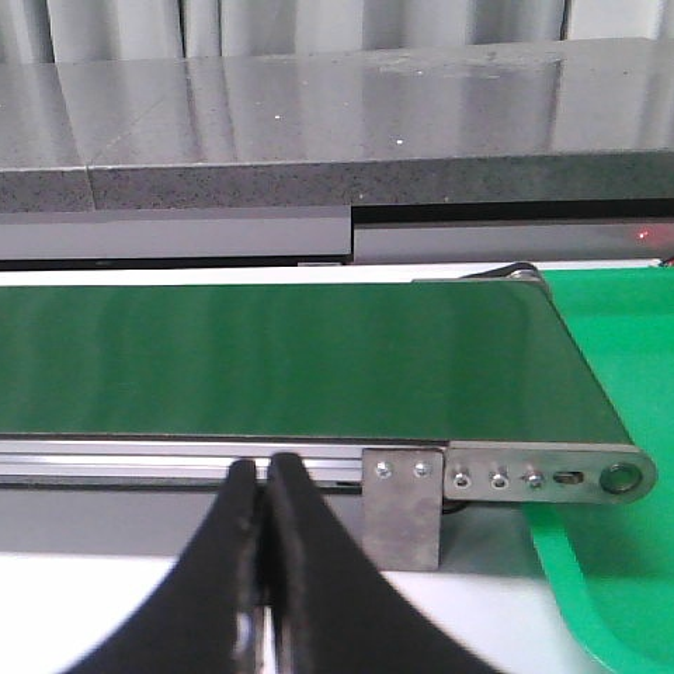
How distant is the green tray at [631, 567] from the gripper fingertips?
Approximately 253 millimetres.
